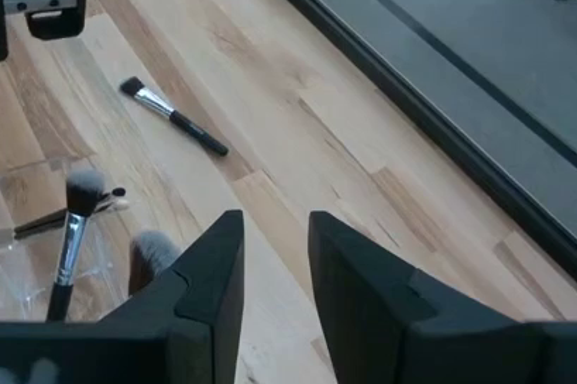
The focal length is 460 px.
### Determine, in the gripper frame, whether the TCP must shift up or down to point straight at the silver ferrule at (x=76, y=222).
Down

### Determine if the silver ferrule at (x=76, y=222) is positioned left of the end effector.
Yes

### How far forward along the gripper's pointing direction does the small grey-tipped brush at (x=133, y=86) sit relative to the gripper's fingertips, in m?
Approx. 0.350 metres

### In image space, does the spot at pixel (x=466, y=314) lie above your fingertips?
No

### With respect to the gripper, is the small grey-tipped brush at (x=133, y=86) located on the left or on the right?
Left

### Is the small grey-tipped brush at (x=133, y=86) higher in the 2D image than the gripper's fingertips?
Yes

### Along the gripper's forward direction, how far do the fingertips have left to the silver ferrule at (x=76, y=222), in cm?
Approx. 13.2 centimetres

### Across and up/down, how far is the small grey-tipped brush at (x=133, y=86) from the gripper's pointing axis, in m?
Left 0.110 metres, down 0.047 metres

